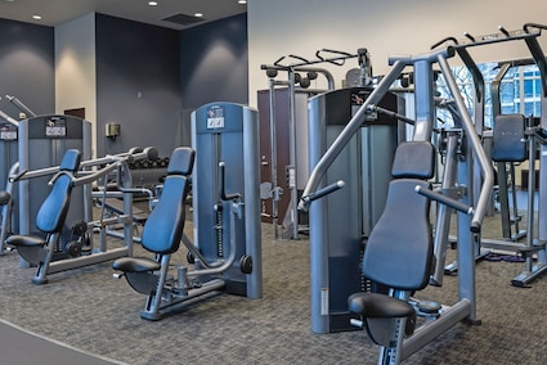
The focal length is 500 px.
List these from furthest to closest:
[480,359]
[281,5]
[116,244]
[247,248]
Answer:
[281,5] > [116,244] > [247,248] > [480,359]

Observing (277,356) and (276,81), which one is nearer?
(277,356)

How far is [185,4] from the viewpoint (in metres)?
9.88

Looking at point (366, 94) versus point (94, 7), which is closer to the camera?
point (366, 94)

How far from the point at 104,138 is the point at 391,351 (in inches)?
370

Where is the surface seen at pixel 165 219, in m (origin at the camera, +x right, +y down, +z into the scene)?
(-0.74, 0.25, 3.46)

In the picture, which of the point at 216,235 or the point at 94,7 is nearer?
the point at 216,235

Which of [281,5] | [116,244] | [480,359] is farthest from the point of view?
[281,5]

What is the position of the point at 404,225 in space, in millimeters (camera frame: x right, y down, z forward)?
(645, 211, 2508)

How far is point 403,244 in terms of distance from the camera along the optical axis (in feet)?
8.13

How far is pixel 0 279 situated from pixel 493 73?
545 centimetres

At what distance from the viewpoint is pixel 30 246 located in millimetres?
4210

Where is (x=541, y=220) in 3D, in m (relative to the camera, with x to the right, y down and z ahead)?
(2.30, 0.32, 4.41)

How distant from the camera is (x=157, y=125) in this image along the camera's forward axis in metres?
11.6

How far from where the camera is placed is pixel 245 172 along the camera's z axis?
12.5 feet

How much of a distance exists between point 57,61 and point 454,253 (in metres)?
9.94

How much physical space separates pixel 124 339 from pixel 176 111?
31.2 ft

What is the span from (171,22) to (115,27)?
50.8 inches

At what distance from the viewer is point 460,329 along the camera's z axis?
304 cm

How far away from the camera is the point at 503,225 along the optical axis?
544 centimetres

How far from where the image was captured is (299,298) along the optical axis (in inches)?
147

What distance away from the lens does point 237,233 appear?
3.87 meters

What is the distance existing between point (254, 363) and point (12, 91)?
10.4 m
